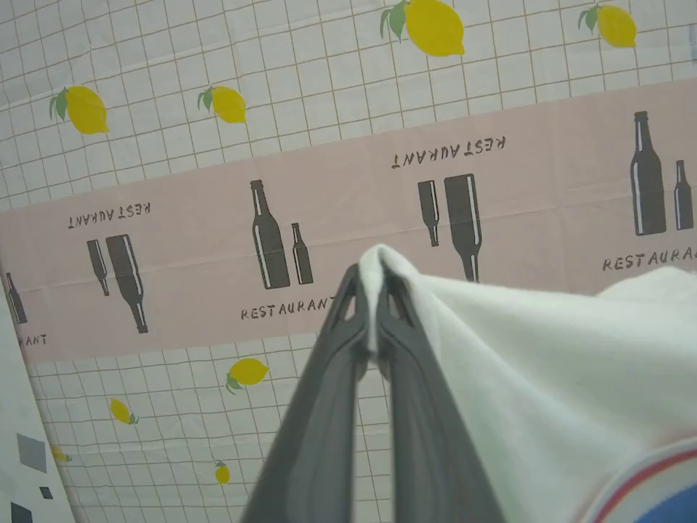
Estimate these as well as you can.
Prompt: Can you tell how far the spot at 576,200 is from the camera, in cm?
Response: About 51.1 centimeters

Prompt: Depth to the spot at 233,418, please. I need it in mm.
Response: About 651 millimeters

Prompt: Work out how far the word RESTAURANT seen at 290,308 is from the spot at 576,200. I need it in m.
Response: About 0.479 meters

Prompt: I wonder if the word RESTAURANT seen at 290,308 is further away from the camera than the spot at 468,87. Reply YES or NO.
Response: YES

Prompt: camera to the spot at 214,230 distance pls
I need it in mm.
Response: About 593 millimeters

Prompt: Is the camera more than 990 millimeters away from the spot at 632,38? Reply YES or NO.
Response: NO

